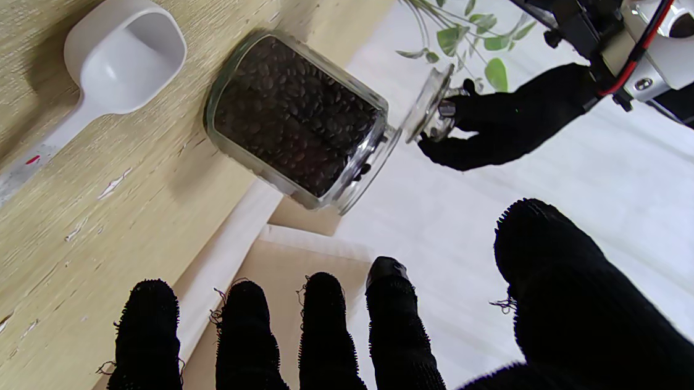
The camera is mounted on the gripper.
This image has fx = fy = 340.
extra depth of the spot at (585, 192) over the spot at (130, 81)	0.701 m
the spot at (205, 375) observed depth	0.493 m
the spot at (205, 375)–the spot at (585, 192) distance	0.910 m
the spot at (305, 241) distance from viewpoint	0.608 m
the spot at (294, 359) z-depth	0.524 m
